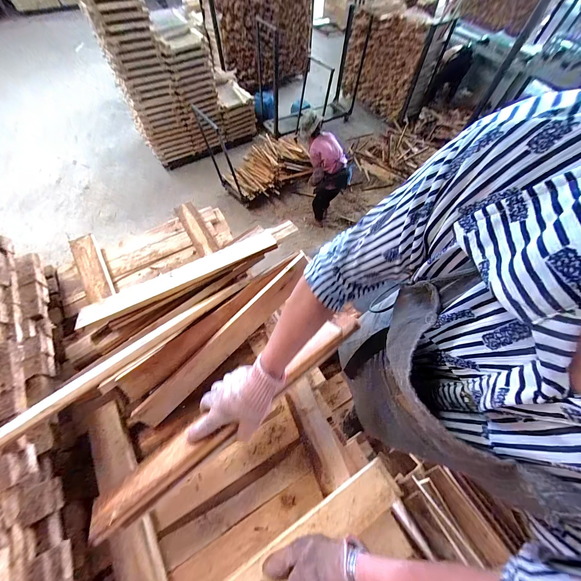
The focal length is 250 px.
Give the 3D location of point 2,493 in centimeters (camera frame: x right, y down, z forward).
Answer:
(-43.7, 30.8, 38.2)

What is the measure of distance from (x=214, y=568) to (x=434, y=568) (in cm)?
36.3

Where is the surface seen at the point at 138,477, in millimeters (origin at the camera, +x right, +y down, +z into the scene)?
(-238, 294, 395)

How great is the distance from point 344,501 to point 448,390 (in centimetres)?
33.5

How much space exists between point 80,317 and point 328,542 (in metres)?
0.648

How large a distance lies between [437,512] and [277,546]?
0.716 meters

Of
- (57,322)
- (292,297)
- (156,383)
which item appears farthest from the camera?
(57,322)

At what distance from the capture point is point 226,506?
485 mm

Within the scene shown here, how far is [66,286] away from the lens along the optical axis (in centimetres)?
72.0

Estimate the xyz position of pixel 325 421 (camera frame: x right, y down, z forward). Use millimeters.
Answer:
(76, 282, 541)

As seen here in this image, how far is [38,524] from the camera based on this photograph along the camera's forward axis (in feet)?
1.390

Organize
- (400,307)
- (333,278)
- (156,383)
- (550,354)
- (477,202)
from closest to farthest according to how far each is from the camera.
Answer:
(550,354), (477,202), (400,307), (333,278), (156,383)

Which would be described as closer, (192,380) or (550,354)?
(550,354)

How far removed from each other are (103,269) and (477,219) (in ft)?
2.796

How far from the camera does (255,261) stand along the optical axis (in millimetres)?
622

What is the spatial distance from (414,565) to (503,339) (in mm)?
336

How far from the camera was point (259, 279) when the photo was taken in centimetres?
62.8

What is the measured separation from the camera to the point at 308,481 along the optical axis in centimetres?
49.7

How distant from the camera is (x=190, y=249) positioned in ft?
2.549

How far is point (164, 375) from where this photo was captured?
0.540 metres

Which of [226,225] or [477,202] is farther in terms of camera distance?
[226,225]

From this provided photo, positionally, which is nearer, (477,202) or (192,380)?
(477,202)

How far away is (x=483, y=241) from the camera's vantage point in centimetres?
17.2
